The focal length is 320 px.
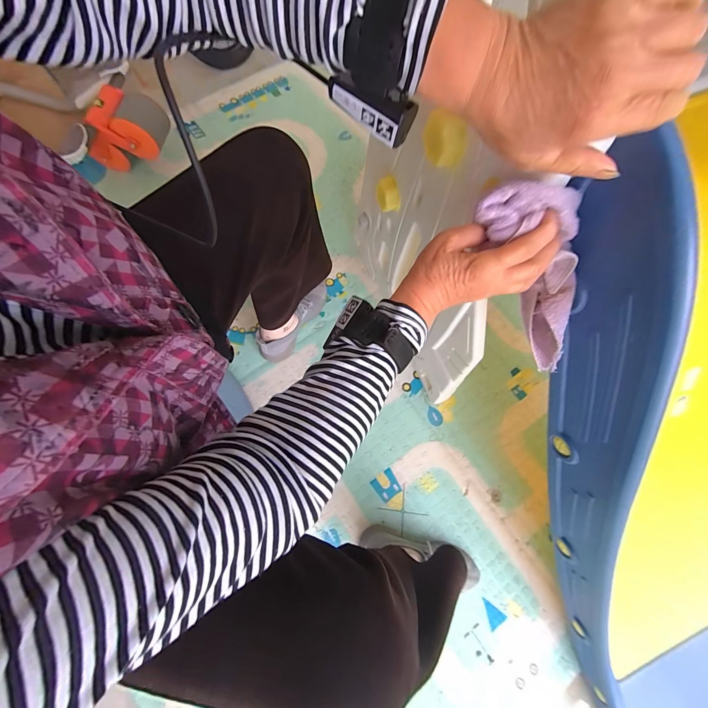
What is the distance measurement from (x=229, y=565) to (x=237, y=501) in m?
0.037

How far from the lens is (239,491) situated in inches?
7.89

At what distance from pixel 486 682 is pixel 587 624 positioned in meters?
0.216

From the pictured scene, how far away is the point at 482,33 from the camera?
7.43 inches

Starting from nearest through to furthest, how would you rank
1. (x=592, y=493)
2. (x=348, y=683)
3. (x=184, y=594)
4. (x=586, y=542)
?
(x=184, y=594)
(x=348, y=683)
(x=592, y=493)
(x=586, y=542)

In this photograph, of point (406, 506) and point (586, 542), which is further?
point (406, 506)

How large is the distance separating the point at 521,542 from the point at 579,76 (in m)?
0.753

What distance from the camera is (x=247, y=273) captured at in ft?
1.538

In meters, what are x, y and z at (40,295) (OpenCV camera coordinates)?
(-0.144, -0.027, 0.145)

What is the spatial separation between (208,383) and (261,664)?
231 mm

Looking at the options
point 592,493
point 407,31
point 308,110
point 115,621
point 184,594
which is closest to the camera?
point 115,621

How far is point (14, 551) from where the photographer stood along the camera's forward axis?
116 millimetres

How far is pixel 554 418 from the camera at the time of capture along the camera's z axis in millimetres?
413

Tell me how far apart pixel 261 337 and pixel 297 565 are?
1.538 feet

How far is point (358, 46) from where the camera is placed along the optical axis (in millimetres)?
202

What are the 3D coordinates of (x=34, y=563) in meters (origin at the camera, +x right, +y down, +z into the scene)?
(-0.124, 0.082, 0.123)

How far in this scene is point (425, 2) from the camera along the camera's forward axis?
178mm

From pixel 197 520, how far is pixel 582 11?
343 mm

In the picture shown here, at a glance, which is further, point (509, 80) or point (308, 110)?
point (308, 110)

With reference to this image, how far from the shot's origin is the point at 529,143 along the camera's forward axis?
0.210 m

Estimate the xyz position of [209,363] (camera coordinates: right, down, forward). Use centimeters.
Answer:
(-10.8, 0.7, 23.6)

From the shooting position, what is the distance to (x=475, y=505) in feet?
2.208
